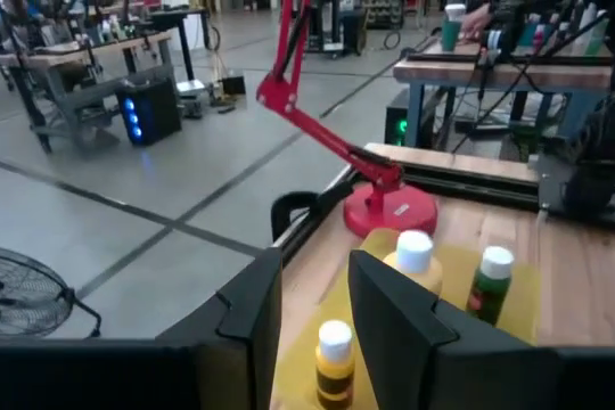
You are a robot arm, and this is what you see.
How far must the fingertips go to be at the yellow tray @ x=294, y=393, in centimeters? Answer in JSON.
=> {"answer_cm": 24.8}
